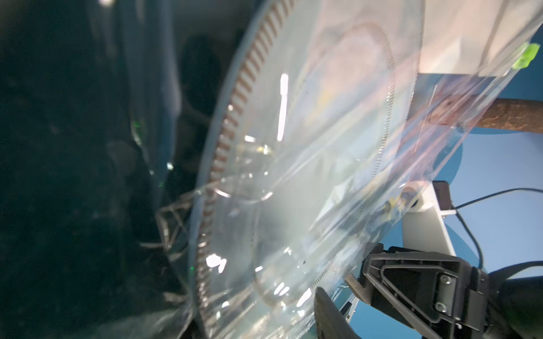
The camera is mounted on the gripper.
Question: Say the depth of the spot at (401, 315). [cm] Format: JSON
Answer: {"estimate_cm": 16.6}

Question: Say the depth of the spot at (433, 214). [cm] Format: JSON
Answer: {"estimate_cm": 19.9}

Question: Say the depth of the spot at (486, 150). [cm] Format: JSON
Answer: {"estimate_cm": 46.5}

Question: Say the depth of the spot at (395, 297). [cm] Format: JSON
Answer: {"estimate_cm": 17.8}

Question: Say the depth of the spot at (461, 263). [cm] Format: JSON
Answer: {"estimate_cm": 16.3}

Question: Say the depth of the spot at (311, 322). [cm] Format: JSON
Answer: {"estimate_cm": 18.1}

